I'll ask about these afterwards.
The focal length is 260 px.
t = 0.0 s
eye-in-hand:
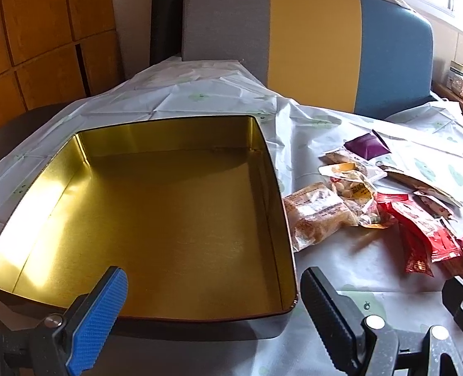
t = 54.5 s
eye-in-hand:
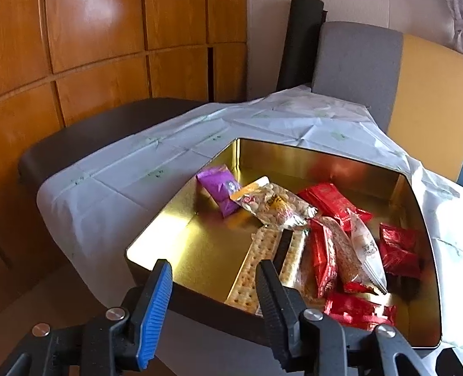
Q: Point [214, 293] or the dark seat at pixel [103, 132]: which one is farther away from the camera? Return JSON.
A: {"value": "dark seat at pixel [103, 132]"}
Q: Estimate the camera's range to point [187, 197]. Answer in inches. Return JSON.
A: {"value_in": 11.5}
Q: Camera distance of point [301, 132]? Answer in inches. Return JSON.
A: {"value_in": 21.4}
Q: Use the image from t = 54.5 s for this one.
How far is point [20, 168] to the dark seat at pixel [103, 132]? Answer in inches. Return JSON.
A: {"value_in": 9.8}
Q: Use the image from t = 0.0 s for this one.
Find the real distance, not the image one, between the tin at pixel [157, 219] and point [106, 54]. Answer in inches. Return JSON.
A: {"value_in": 52.1}
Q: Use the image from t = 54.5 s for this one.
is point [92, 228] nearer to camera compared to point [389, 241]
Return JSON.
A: {"value": false}
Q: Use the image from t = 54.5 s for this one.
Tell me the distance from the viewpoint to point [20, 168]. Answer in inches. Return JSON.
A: {"value_in": 19.4}
